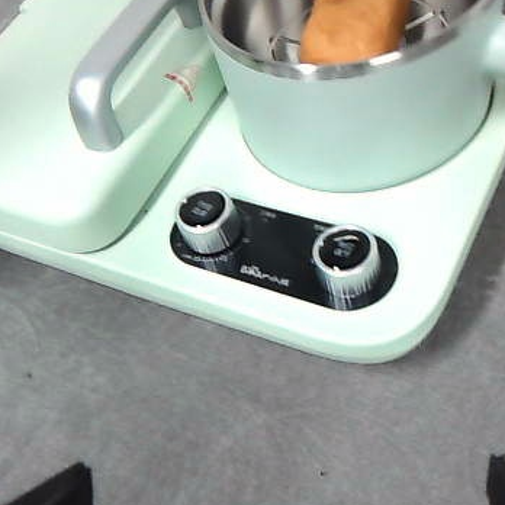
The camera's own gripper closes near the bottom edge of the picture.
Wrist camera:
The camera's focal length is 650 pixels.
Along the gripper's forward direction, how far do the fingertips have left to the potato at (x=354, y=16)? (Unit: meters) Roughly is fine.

0.26m more.

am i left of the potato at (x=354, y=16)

yes

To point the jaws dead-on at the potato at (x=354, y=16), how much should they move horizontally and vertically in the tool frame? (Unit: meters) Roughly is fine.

The gripper should go 0.03m to the right and 0.10m up.

